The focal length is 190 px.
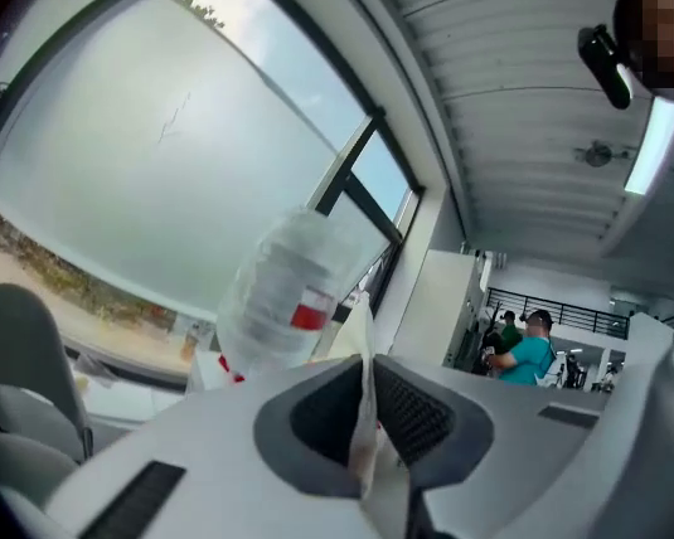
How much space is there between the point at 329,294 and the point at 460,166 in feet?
6.238

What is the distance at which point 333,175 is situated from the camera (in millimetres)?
1056

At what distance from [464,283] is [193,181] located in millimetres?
1696

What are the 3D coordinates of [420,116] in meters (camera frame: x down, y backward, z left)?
(-1.151, -1.088, -0.592)

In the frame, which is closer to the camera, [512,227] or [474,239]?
[512,227]

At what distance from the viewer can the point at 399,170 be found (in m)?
1.615

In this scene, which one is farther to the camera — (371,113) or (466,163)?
(466,163)

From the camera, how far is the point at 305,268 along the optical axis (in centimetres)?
41.3

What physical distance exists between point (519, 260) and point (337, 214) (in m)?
7.317

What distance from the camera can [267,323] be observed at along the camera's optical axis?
0.389 meters

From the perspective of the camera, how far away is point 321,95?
0.957m

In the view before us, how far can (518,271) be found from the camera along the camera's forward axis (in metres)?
4.862

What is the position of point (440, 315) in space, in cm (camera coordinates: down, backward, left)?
(33.8, -121.9, -73.0)

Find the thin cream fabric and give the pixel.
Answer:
(364, 422)

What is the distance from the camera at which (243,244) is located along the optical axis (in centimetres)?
92.8

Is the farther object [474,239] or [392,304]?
[474,239]

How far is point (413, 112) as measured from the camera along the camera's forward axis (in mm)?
1073

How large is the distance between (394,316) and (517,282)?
654.6 cm
